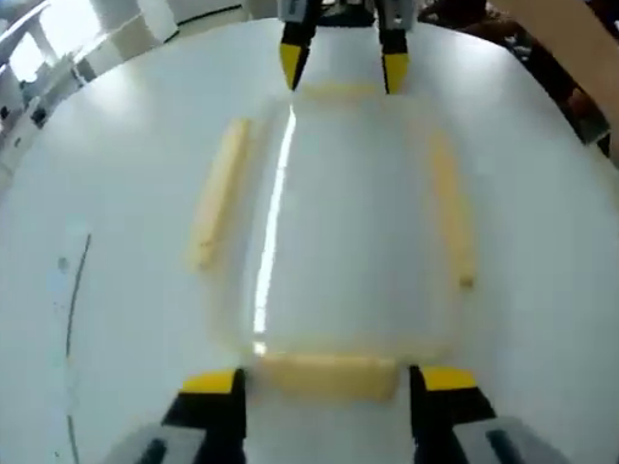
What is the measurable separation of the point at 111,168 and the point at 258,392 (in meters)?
0.256

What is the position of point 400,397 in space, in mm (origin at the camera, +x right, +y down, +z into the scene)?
(46, 85, 107)

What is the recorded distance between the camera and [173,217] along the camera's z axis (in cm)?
16.8

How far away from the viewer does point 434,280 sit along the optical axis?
13.3 cm

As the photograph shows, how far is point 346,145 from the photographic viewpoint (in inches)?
7.12

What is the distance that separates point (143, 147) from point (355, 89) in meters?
0.215

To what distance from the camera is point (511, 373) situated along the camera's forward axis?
0.332 feet

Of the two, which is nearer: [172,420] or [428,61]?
[172,420]

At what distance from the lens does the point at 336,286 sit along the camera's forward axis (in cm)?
13.7

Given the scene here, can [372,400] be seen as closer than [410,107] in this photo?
Yes

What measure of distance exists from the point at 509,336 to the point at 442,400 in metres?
0.088

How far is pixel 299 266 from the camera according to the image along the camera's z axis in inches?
5.66

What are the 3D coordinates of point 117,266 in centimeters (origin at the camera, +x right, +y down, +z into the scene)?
(-14.8, 2.2, 15.5)

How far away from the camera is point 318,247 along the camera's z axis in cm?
14.8

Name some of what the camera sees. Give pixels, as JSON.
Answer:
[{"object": "broad white table", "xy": [76, 203]}]

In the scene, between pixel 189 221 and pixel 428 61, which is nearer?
pixel 189 221

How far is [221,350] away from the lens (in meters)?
0.126

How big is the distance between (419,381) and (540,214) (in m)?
0.172
